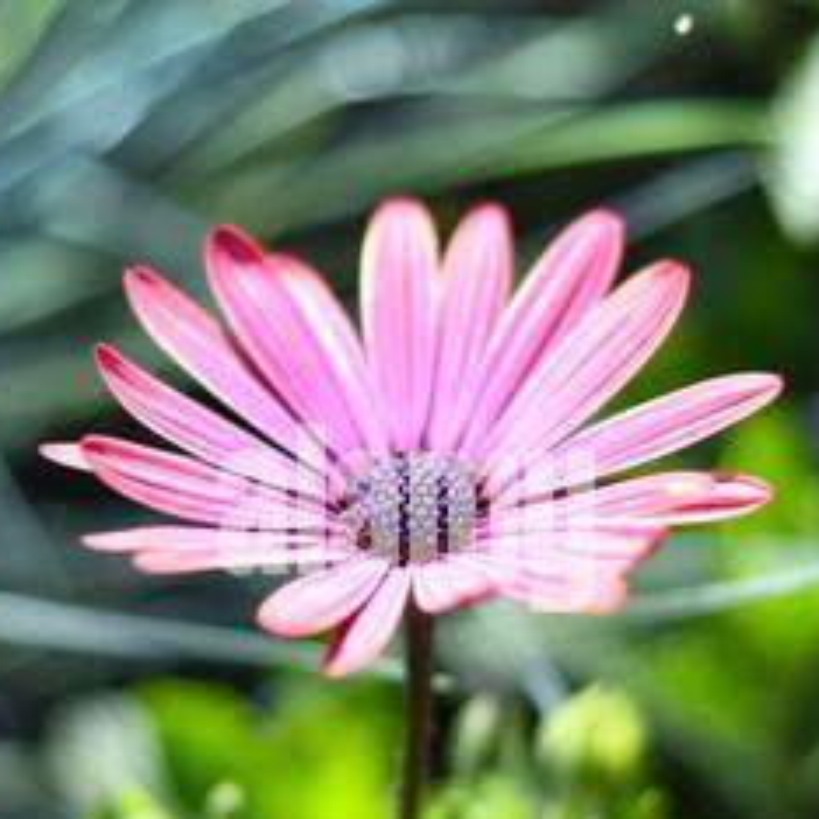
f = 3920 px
Q1. What distance is the spot at pixel (201, 442) from the camera at?
A1. 33.0 centimeters.

Q2. What distance is the flower center disc from the camera at?
A2. 33.1 centimeters.

Q3. What distance is the pink petal at pixel (652, 432) from the camera at?
A3. 32.3 centimeters.

Q4. What distance is the green stem at pixel (411, 792) from the camera at?
A4. 33.4 centimeters.

